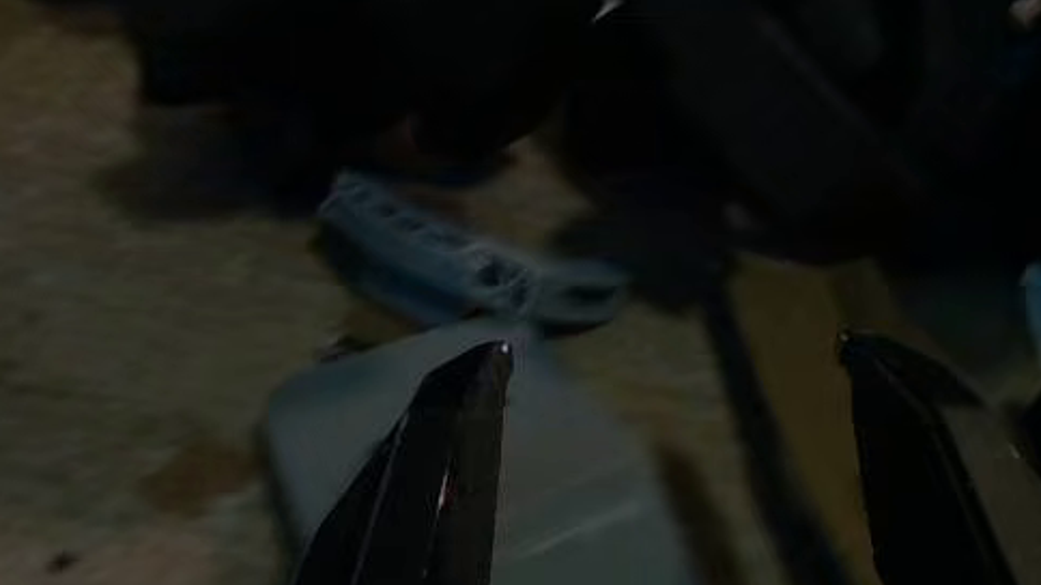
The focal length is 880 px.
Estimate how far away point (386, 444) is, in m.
0.083
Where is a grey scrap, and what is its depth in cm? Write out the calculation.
Location: (420, 263)
Edges: (323, 222), (598, 324)
Size in the image = √((598 − 323)² + (324 − 222)²) = 293 px
Actual size ≈ 5.4 cm
Distance = focal length × actual size / size in the image = 880 × 5.4 / 293 = 16.2 cm
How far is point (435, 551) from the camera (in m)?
0.073
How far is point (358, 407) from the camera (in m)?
0.127
